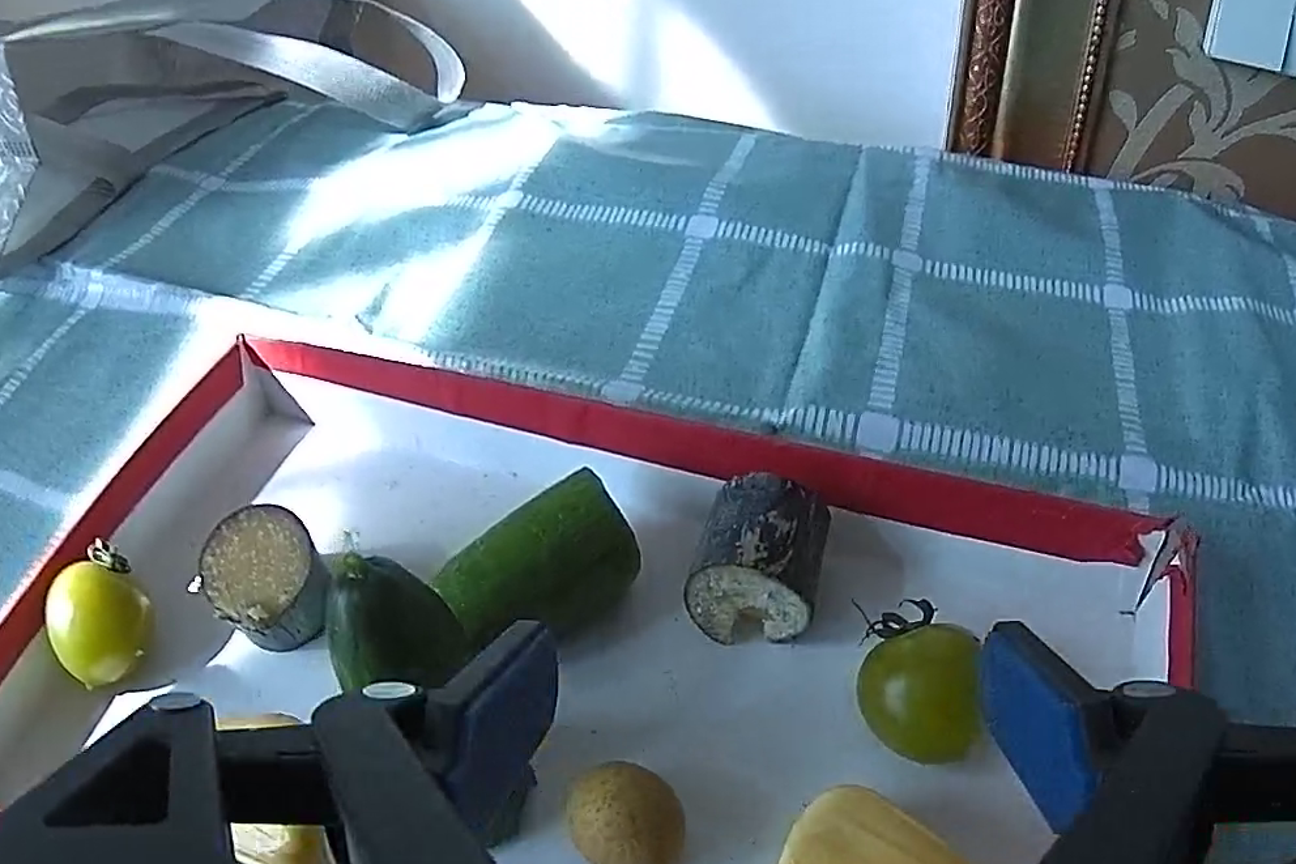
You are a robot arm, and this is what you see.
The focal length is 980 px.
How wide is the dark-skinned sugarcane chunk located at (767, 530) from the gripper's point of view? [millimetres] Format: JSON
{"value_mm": 32}
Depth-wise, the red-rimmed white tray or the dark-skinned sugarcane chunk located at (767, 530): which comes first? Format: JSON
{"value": "dark-skinned sugarcane chunk"}
